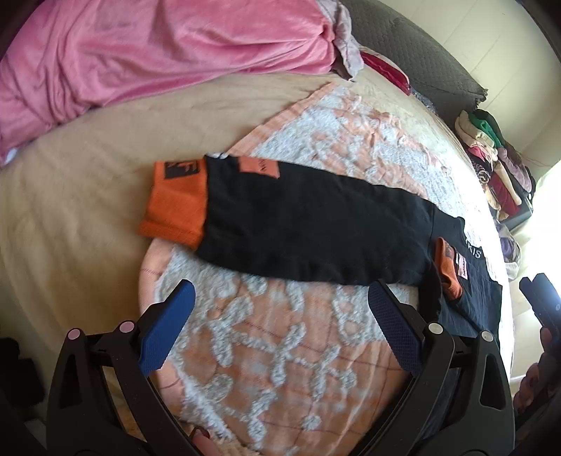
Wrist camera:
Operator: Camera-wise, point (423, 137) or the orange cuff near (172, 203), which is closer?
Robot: orange cuff near (172, 203)
